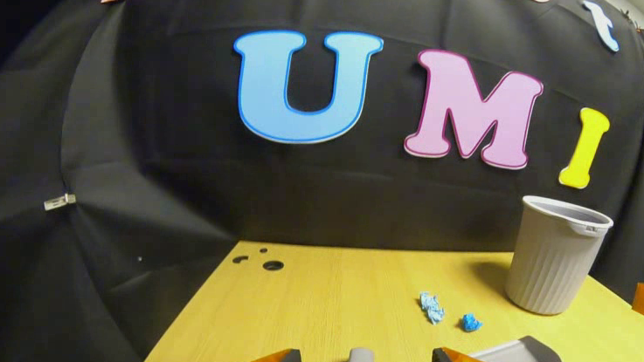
1. How far is the spot at (280, 166) from me, looking through this camera? (Unit: cm)
Approx. 63.0 cm.
2. Depth reading at the spot at (204, 124)? (Unit: cm)
Approx. 59.4 cm.
3. By what amount is the spot at (235, 194) deeper than the spot at (354, 41)? (Unit: cm)
Approx. 15.4 cm.
